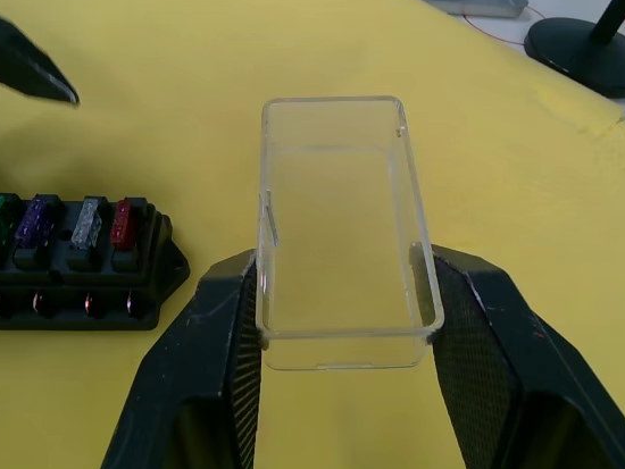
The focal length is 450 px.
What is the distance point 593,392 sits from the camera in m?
0.059

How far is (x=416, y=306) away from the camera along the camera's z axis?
0.091 m

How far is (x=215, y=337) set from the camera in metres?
0.064

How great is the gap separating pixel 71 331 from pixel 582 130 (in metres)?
0.288

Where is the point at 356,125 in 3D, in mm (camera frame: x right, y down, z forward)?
(11, -29, 117)

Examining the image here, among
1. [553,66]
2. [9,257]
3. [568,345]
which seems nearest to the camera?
[568,345]

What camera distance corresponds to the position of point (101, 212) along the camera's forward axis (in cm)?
16.0

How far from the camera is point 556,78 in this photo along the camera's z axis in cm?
29.6

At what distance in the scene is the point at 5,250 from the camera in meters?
0.150

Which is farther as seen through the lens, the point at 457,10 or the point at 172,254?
the point at 457,10

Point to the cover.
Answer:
[341, 228]

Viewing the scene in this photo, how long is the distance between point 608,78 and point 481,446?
1.165ft

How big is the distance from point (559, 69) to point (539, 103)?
78 mm

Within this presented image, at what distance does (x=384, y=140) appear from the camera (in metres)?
0.121

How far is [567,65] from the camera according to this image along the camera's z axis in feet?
1.084

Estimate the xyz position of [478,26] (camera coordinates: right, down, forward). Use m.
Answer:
(0.139, -0.174, 0.369)

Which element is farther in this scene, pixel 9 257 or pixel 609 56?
pixel 609 56

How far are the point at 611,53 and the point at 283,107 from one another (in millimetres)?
353
